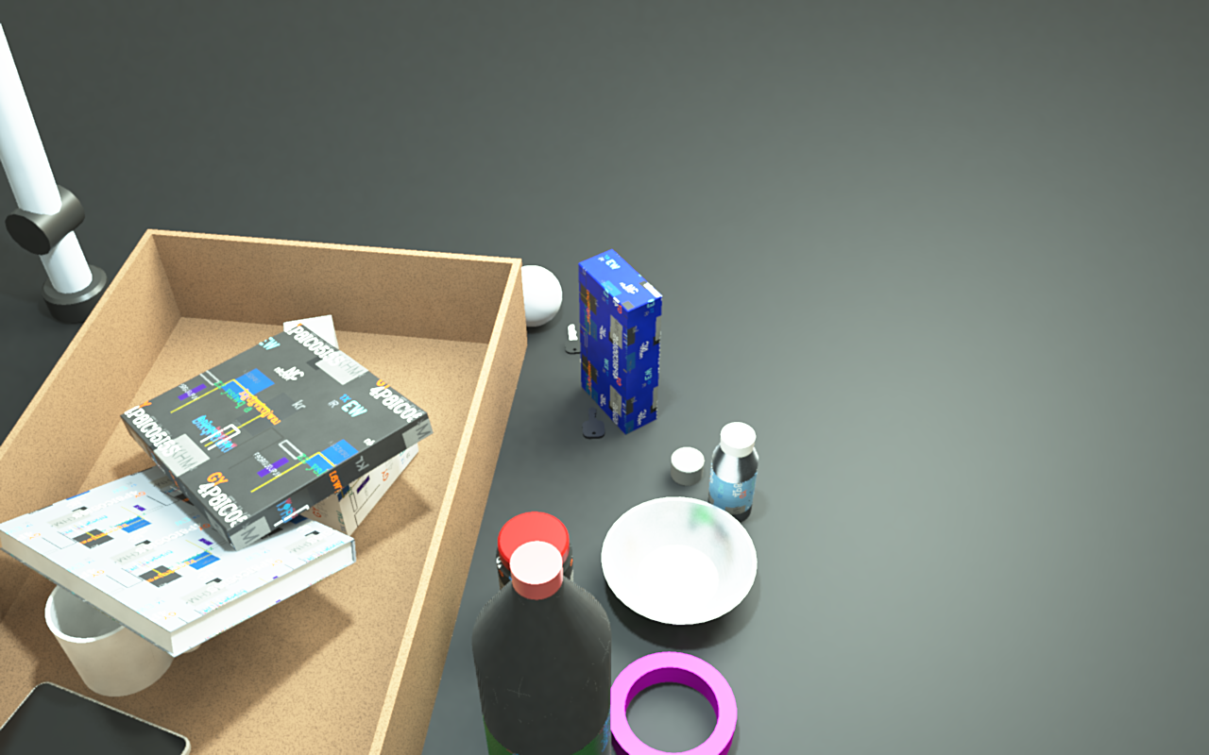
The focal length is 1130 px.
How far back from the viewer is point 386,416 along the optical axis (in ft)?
3.217

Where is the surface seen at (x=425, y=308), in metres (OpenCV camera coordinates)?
(-0.192, -0.074, 1.211)

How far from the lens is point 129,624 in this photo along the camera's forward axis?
838mm

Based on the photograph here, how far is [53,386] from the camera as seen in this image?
40.68 inches

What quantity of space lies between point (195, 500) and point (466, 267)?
14.53 inches

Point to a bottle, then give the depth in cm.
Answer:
(734, 472), 101.4 cm

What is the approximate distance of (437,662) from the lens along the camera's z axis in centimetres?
93.2

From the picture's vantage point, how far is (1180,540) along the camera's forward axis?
3.447 ft

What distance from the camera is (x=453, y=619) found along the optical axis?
3.219 ft

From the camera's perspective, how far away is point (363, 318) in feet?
4.049

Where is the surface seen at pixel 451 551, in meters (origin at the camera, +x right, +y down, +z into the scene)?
(-0.128, 0.146, 0.945)

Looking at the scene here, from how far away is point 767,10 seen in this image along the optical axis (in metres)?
1.783

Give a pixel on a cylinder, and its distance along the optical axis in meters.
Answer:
(687, 466), 1.087 meters

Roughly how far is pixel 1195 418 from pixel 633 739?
0.689 meters

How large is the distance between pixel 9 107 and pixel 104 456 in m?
0.348

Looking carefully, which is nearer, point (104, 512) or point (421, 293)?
point (104, 512)

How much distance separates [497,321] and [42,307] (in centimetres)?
57.2

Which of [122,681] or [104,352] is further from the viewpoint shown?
[104,352]

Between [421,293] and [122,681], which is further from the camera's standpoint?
[421,293]
